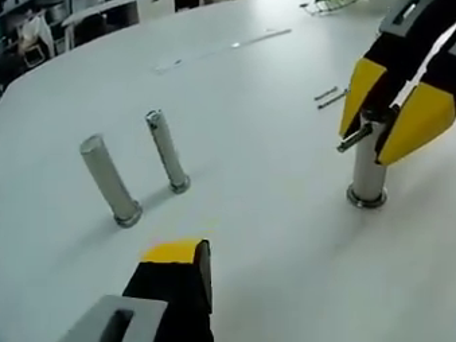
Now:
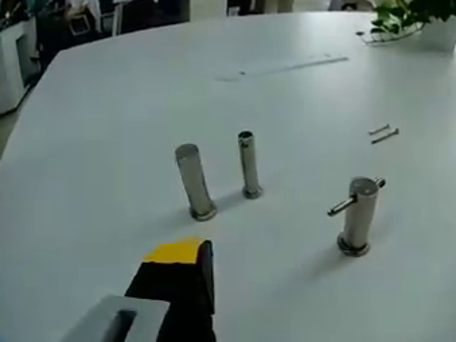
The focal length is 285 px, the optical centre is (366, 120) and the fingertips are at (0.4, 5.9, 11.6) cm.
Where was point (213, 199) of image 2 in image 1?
[136, 200]
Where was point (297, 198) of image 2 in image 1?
[233, 183]
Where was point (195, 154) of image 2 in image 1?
[102, 147]
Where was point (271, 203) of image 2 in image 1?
[201, 194]
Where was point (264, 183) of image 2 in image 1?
[190, 172]
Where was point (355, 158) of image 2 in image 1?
[301, 126]
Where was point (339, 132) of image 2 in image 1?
[282, 103]
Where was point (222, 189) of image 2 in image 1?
[149, 186]
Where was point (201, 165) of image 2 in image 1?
[111, 161]
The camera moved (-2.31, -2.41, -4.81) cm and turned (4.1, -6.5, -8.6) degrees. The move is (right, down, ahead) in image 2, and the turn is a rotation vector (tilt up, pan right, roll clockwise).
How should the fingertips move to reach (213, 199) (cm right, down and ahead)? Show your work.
In image 1: (136, 200)
Lens distortion: too large to triangulate
Estimated depth ≈ 22.4 cm
Right of the camera ≈ -13.9 cm
Down from the camera ≈ 7.2 cm
From the fingertips = (right, down, depth) - fingertips = (-13.9, 7.2, 22.4) - (0.4, 5.9, 11.6) = (-14.3, 1.3, 10.8) cm
Between the fingers? no
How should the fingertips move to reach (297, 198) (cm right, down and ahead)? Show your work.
In image 1: (233, 183)
Lens distortion: too large to triangulate
Estimated depth ≈ 25.0 cm
Right of the camera ≈ -6.3 cm
Down from the camera ≈ 7.2 cm
From the fingertips = (right, down, depth) - fingertips = (-6.3, 7.2, 25.0) - (0.4, 5.9, 11.6) = (-6.7, 1.3, 13.4) cm
Between the fingers? no
